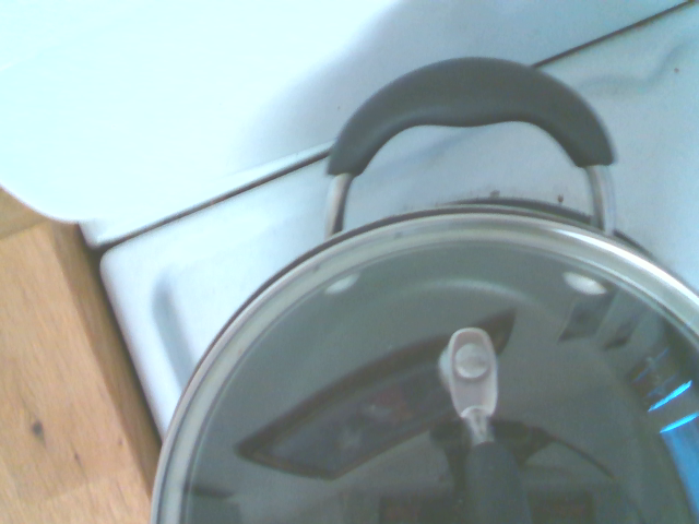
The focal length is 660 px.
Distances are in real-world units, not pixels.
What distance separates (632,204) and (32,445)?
27.4 centimetres

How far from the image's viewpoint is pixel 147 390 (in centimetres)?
29.5

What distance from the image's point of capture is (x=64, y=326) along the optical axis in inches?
11.09

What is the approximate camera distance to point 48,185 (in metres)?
0.250

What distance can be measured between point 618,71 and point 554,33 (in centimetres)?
3.7

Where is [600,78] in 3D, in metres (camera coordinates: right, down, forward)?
(0.108, -0.077, 0.290)

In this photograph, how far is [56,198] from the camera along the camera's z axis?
257 millimetres

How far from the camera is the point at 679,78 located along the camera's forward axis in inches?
11.39

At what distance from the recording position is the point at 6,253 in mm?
283

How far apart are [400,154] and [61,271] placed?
154mm

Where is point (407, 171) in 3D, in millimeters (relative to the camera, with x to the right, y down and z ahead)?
(25, -37, 293)

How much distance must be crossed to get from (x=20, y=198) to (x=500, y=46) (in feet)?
0.644

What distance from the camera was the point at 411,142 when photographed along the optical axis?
0.963ft

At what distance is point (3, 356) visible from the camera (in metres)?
0.281

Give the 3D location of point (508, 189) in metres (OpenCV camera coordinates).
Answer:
(0.069, -0.029, 0.292)

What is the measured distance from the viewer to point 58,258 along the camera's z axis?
284mm

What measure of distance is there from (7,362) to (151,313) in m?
0.061
